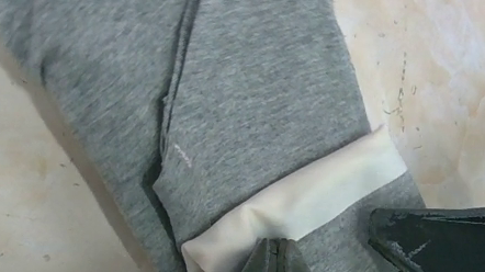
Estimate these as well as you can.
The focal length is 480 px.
Give the depth of the grey cloth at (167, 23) relative to the camera. [inches] Just the number.
Answer: 5.5
How far do I shift left or right to line up with the grey cloth (inches)?
Answer: 1.3 to the left
